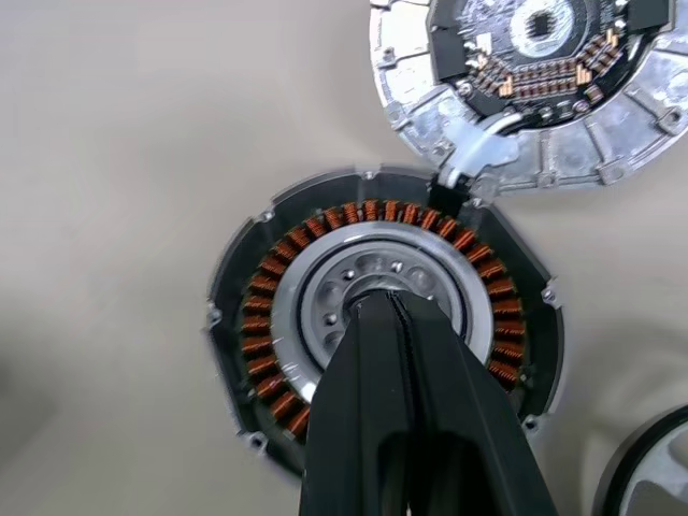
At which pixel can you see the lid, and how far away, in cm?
(430, 129), 12.4 cm

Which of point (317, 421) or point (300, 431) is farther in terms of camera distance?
point (300, 431)

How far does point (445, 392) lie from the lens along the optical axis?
2.44 inches

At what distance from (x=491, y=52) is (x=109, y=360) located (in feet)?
0.492

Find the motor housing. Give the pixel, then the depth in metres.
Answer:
(259, 313), 0.116 metres

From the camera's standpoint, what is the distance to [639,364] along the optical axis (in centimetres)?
13.4

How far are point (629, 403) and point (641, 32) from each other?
0.349 feet

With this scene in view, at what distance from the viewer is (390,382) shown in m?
0.063

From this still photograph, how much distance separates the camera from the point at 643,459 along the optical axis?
0.375ft

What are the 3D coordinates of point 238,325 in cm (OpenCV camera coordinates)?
(-2.7, 1.8, 11.1)

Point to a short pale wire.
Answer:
(468, 161)

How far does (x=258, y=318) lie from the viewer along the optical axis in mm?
113

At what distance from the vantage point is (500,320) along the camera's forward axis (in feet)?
0.380

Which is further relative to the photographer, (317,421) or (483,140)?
(483,140)

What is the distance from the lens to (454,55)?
11.9 cm

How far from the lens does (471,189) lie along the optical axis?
0.123 metres

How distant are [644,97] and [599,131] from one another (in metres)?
0.013

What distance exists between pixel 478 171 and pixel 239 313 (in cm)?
7.8

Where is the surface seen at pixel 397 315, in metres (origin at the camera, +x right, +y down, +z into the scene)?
(0.011, 0.011, 0.080)
